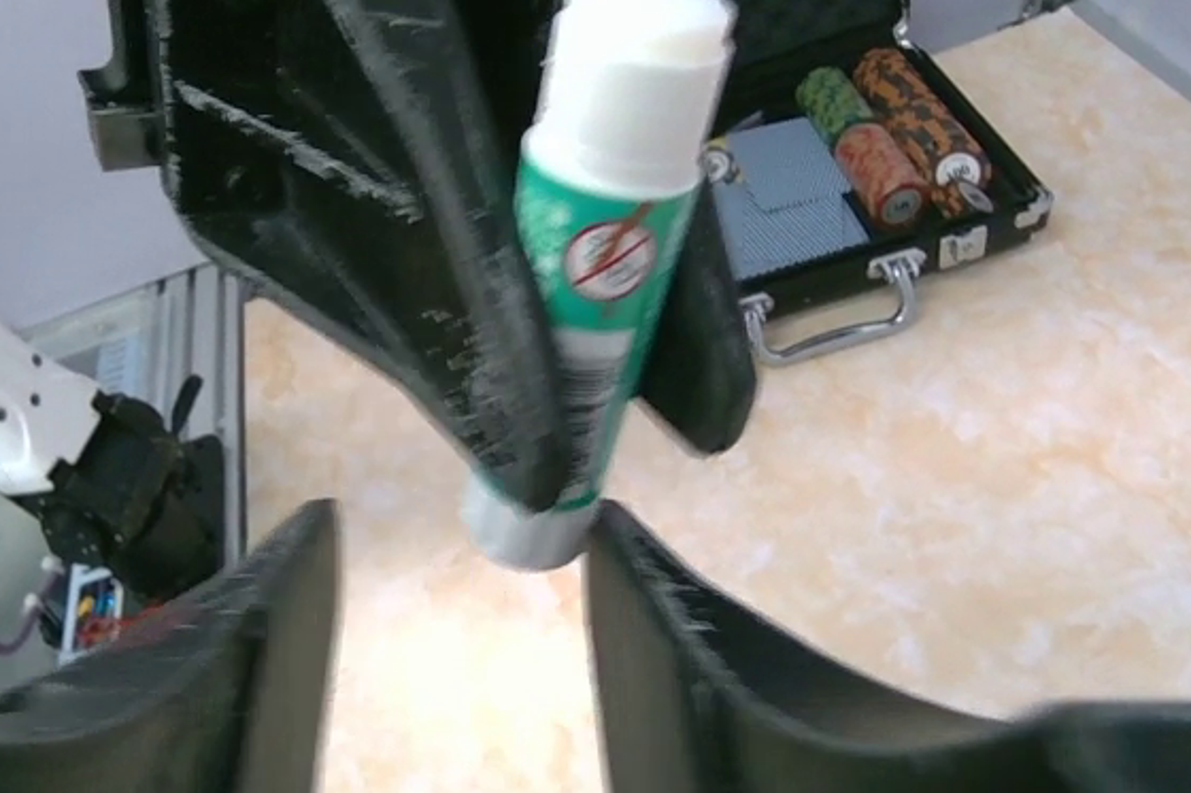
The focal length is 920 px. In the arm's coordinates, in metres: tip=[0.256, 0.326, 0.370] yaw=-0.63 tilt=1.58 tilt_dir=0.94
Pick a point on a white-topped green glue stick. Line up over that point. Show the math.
White-topped green glue stick: at (641, 30)
Going straight down, the gripper lands at: (463, 520)
Gap right in the image: about 0.038 m
Gap up in the image: about 0.000 m
Image right, in the arm's axes = (cos(yaw), sin(yaw)) = (cos(-0.63), sin(-0.63)) = (0.808, -0.589)
Image up, in the arm's axes = (-sin(yaw), cos(yaw)) = (0.589, 0.808)
Move = gap right * image right + gap up * image up = 0.038 * (0.808, -0.589) + 0.000 * (0.589, 0.808) = (0.031, -0.022) m
Target = tip + move = (0.256, 0.326) + (0.031, -0.022) = (0.287, 0.304) m
Length of the move = sqrt(0.031^2 + (-0.022)^2) = 0.038 m
Already lined up (within 0.02 m)? 0.038 >= 0.02, so no
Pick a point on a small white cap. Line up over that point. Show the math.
Small white cap: at (528, 541)
Going straight down, the gripper lands at: (463, 520)
Gap right in the image: about 0.013 m
Gap up in the image: about -0.014 m
Image right, in the arm's axes = (cos(yaw), sin(yaw)) = (cos(-0.63), sin(-0.63)) = (0.808, -0.589)
Image up, in the arm's axes = (-sin(yaw), cos(yaw)) = (0.589, 0.808)
Move = gap right * image right + gap up * image up = 0.013 * (0.808, -0.589) + (-0.014) * (0.589, 0.808) = (0.002, -0.019) m
Target = tip + move = (0.256, 0.326) + (0.002, -0.019) = (0.258, 0.307) m
Length of the move = sqrt(0.002^2 + (-0.019)^2) = 0.019 m
Already lined up (within 0.02 m)? 0.019 < 0.02, so yes
